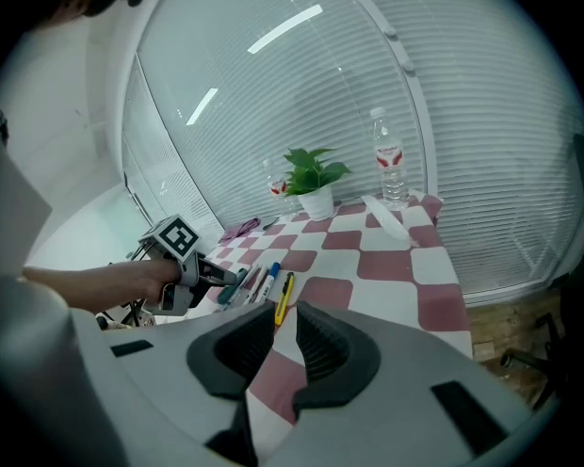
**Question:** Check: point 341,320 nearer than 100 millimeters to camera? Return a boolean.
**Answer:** true

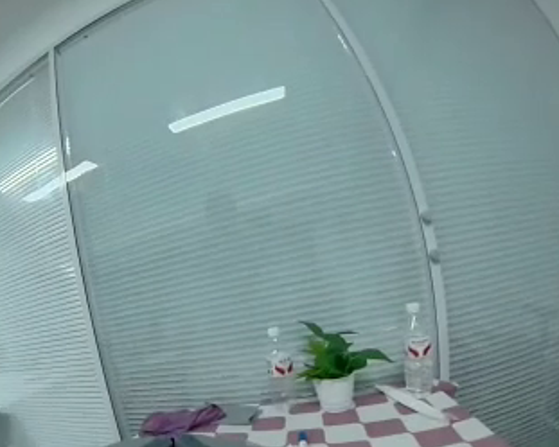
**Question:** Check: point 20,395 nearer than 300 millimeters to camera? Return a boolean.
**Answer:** false

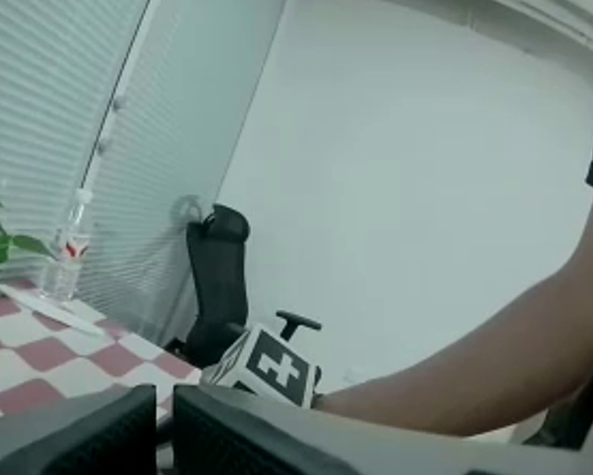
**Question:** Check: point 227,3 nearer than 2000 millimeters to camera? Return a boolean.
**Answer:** true

